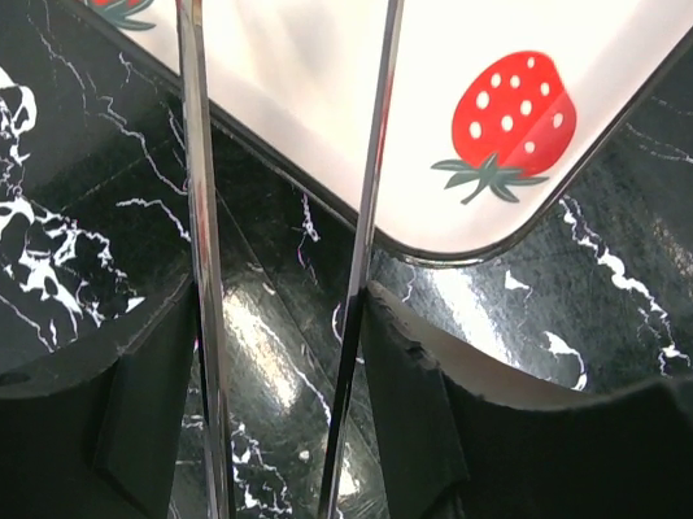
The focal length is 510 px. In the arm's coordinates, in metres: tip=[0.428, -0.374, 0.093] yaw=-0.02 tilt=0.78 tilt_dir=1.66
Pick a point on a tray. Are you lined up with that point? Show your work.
Tray: pixel (539, 22)
Where the gripper would land if lowered vertically: (299, 256)
Gap right in the image: about 0.094 m
Gap up in the image: about 0.097 m
Image right, in the arm's axes = (cos(yaw), sin(yaw)) = (cos(-0.02), sin(-0.02)) = (1.000, -0.020)
Image up, in the arm's axes = (-sin(yaw), cos(yaw)) = (0.020, 1.000)
Move = gap right * image right + gap up * image up = 0.094 * (1.000, -0.020) + 0.097 * (0.020, 1.000) = (0.096, 0.095) m
New position = tip + move = (0.428, -0.374) + (0.096, 0.095) = (0.524, -0.279) m
Length of the move = sqrt(0.096^2 + 0.095^2) = 0.135 m
Lined up (within 0.02 m)? 0.135 >= 0.02, so no
